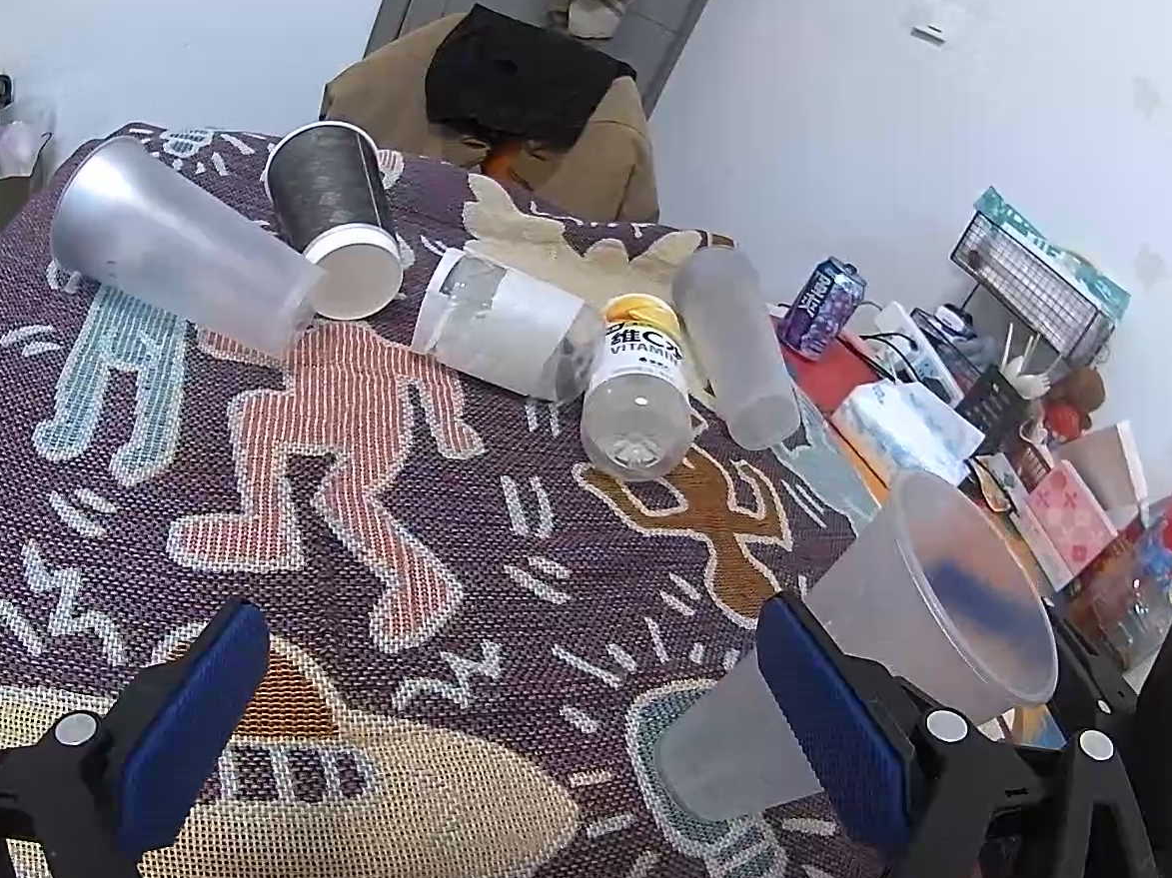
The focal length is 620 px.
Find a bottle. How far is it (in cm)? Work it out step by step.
Position in the image: (634, 413)
Endpoints: (587, 387), (687, 387)
Apparent size = 687 − 587 = 100 px
Physical size ≈ 5.6 cm
Depth = focal length × physical size / apparent size = 620 × 5.6 / 100 = 34.7 cm
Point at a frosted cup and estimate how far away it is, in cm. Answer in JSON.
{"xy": [135, 223], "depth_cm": 26.3}
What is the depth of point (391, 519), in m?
0.270
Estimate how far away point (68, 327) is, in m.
0.265
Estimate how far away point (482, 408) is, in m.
0.352
